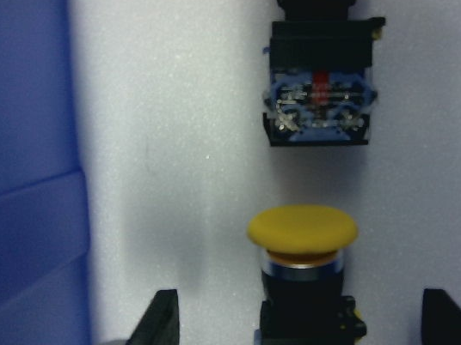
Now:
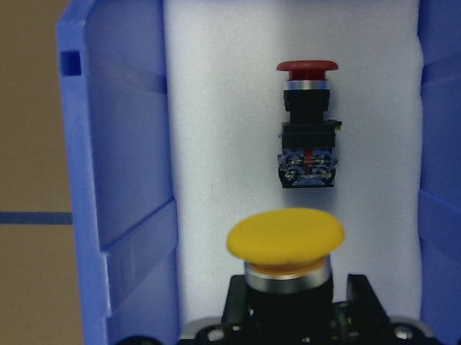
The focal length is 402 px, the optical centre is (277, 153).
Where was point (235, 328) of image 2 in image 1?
on the gripper
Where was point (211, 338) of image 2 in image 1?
on the gripper
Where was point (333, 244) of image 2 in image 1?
moved
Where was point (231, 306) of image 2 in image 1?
on the gripper
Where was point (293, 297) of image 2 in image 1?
moved
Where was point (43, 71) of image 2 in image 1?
out of view
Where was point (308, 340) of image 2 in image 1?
moved
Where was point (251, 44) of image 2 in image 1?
out of view
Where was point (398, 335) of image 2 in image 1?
on the gripper
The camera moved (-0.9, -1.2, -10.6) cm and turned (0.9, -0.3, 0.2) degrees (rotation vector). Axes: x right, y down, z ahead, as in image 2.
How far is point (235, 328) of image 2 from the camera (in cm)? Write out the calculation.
In image 1: it moves with the camera, so can't triangulate
Estimated depth: about 11.9 cm
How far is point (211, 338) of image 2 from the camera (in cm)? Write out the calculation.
In image 1: it moves with the camera, so can't triangulate
Estimated depth: about 11.3 cm
